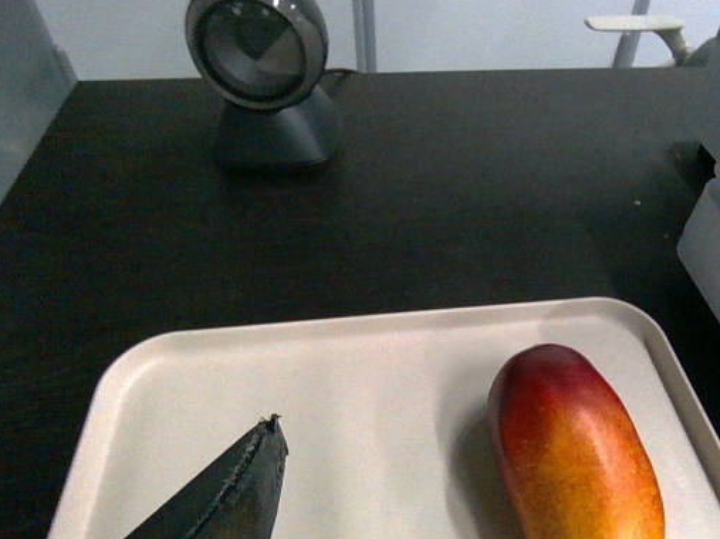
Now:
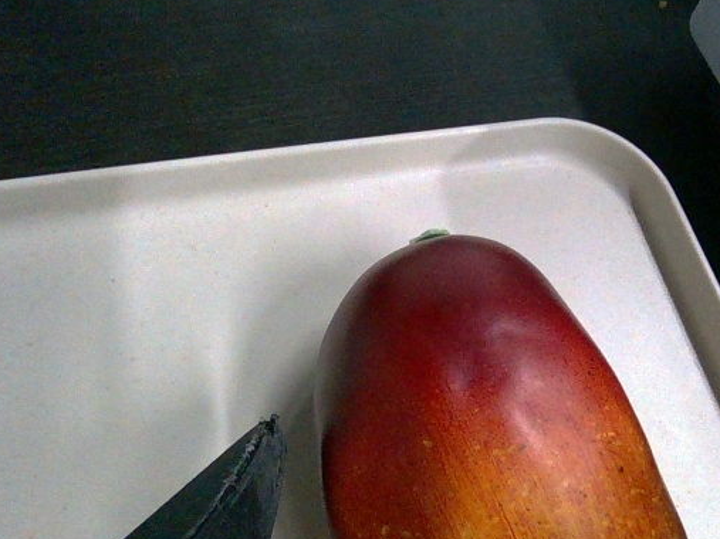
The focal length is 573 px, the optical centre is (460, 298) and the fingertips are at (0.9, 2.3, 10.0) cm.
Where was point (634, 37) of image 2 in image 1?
[646, 256]
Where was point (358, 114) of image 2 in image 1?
[496, 293]
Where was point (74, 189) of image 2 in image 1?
[357, 324]
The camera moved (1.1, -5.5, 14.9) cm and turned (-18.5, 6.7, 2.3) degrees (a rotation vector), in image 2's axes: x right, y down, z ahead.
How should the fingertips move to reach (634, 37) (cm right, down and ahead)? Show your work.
Match in image 1: (646, 256)
Lens distortion: small
With the camera's turn undone = (646, 256) rotated by (18.5, -6.7, -2.3) degrees = (580, 56)
Disparity in x = 580 - 634 = -54 px
Pixels from centre = 580 - 460 = 120 px
Depth = (focal length × move right - pixels from centre × move ahead) / disparity = (573 × 1.1 - 120 × 14.9) / (-54) = (630.3 - 1788) / (-54) = -1157.7 / (-54) = 21.4 cm
Right of the camera = (x - centre x) × depth / focal length = (634 - 460) × 21.4 / 573 = 6.5 cm
Down from the camera = (y - centre y) × depth / focal length = (37 - 298) × 21.4 / 573 = -9.7 cm
From the fingertips = (right, down, depth) - fingertips = (6.5, -9.7, 21.4) - (0.9, 2.3, 10.0) = (5.6, -12.0, 11.4) cm
Between the fingers? no
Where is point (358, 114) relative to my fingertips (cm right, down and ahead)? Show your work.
Match in image 1: (496, 293)
Lens distortion: small
With the camera's turn undone = (496, 293) rotated by (18.5, -6.7, -2.3) degrees = (424, 100)
Disparity in x = 424 - 358 = 66 px
Pixels from centre = 424 - 460 = -36 px
Depth = (focal length × move right - pixels from centre × move ahead) / disparity = (573 × 1.1 - (-36) × 14.9) / 66 = (630.3 - (-536.4)) / 66 = 1166.7 / 66 = 17.7 cm
Right of the camera = (x - centre x) × depth / focal length = (358 - 460) × 17.7 / 573 = -3.2 cm
Down from the camera = (y - centre y) × depth / focal length = (114 - 298) × 17.7 / 573 = -5.7 cm
From the fingertips = (right, down, depth) - fingertips = (-3.2, -5.7, 17.7) - (0.9, 2.3, 10.0) = (-4.1, -8.0, 7.7) cm
Between the fingers? no
